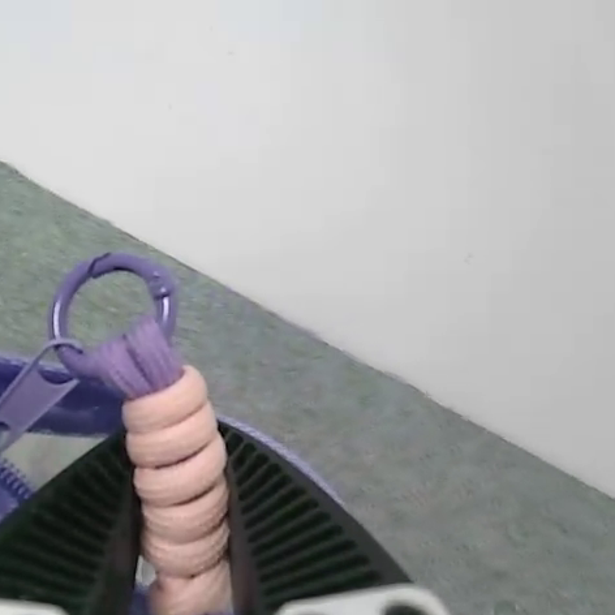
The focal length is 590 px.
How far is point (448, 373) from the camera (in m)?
0.514
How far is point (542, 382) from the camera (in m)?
0.491
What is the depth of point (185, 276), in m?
0.526
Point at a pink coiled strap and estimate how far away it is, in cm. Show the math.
Location: (177, 490)
Opposite edges: (134, 477), (225, 456)
Size in the image = √((225 − 134)² + (477 − 456)²) = 93 px
Actual size ≈ 1.6 cm
Distance from the camera = focal length × actual size ÷ size in the image = 590 × 1.6 ÷ 93 = 10.2 cm
